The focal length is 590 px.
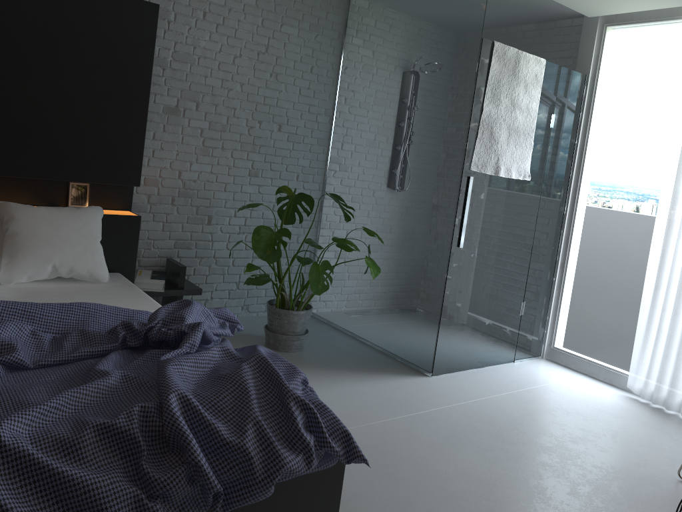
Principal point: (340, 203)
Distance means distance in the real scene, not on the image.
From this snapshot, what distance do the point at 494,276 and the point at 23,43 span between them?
10.3ft

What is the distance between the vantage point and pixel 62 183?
3.46 m

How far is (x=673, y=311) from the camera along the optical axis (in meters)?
3.61

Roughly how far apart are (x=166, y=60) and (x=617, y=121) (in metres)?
3.11

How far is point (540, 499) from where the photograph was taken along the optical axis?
7.93ft

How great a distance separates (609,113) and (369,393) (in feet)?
8.51

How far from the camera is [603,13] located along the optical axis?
3986 millimetres

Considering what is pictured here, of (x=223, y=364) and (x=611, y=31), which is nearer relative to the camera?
(x=223, y=364)

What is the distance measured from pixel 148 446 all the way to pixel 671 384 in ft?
11.0

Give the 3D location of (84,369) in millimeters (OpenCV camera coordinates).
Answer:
(-792, 512, 1815)

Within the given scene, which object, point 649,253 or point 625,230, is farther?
point 625,230

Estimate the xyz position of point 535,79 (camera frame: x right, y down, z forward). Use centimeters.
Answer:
(128, -81, 387)

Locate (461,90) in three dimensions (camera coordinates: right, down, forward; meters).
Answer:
(0.74, -0.70, 3.62)

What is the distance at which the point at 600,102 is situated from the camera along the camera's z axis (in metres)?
4.23

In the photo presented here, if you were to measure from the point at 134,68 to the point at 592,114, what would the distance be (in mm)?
3120

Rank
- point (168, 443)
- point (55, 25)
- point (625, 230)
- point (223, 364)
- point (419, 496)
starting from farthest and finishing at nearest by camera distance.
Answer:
1. point (625, 230)
2. point (55, 25)
3. point (419, 496)
4. point (223, 364)
5. point (168, 443)

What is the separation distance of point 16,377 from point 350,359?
234 centimetres

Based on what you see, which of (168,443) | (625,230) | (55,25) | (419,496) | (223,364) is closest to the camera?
(168,443)

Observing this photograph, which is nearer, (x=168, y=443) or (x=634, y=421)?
(x=168, y=443)

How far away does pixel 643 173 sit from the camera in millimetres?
3961

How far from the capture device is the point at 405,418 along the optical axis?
9.91ft

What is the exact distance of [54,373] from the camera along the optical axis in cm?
178

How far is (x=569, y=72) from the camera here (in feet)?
13.5
